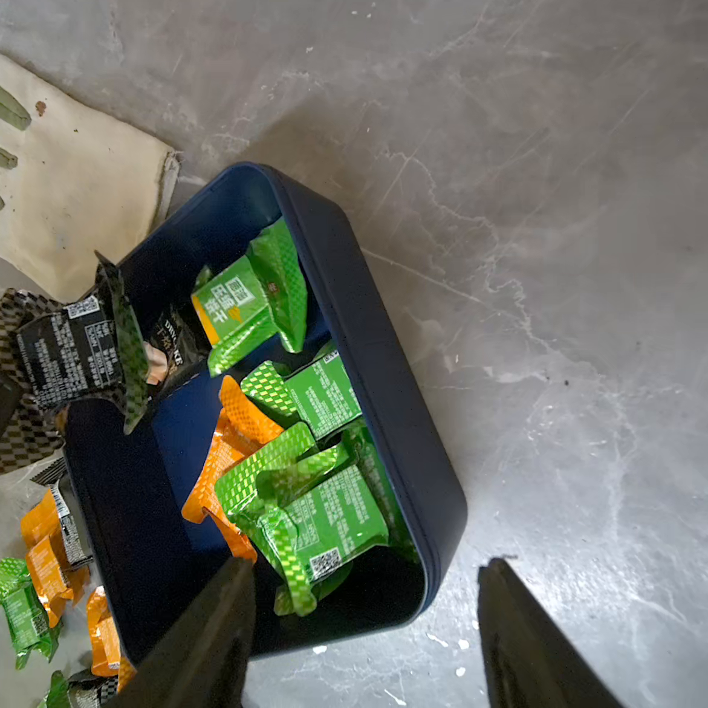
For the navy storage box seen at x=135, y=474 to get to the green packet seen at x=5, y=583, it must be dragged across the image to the left.
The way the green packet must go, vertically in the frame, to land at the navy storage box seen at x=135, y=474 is up.
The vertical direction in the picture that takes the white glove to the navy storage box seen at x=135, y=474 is down.
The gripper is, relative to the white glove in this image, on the right.
